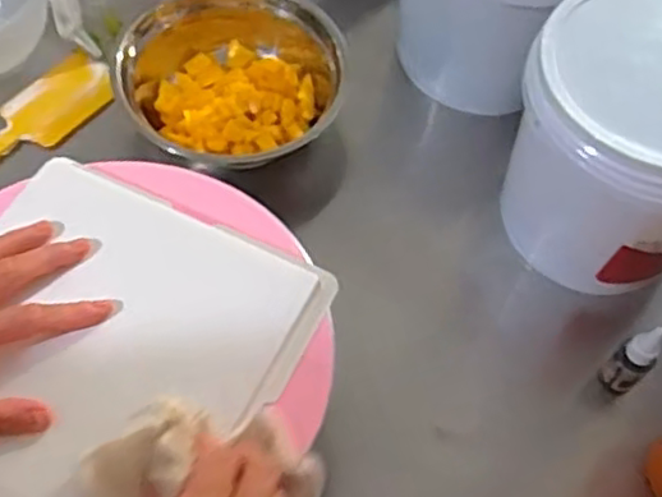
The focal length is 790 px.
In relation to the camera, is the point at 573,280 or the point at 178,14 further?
the point at 178,14

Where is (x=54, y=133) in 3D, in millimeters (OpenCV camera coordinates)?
(-248, -103, 738)

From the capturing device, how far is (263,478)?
0.431 meters

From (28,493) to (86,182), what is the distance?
0.706 feet

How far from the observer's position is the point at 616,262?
0.638m

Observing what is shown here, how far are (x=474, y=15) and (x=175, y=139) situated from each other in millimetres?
284

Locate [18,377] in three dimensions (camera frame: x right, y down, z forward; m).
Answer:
(-0.190, 0.079, 0.494)

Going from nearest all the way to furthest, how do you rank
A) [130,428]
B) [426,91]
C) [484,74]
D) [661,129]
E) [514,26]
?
[130,428] → [661,129] → [514,26] → [484,74] → [426,91]

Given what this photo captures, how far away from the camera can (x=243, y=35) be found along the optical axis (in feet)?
2.569

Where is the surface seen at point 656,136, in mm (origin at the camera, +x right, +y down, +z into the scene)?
(229, -79, 550)

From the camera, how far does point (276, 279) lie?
527 millimetres

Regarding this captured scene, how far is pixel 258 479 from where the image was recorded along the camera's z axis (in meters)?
0.428

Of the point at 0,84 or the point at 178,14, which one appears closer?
the point at 178,14

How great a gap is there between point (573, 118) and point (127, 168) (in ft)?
1.054

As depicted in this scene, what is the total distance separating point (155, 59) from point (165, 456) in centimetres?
49.2

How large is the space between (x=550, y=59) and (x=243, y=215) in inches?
9.83

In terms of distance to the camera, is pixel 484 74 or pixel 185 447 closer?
pixel 185 447

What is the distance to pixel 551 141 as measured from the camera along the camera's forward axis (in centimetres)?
57.9

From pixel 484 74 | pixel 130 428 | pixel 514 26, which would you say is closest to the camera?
pixel 130 428

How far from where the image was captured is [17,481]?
46.2cm

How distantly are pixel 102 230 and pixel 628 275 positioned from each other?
0.423m

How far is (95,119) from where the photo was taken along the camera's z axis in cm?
75.4

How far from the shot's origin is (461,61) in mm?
759
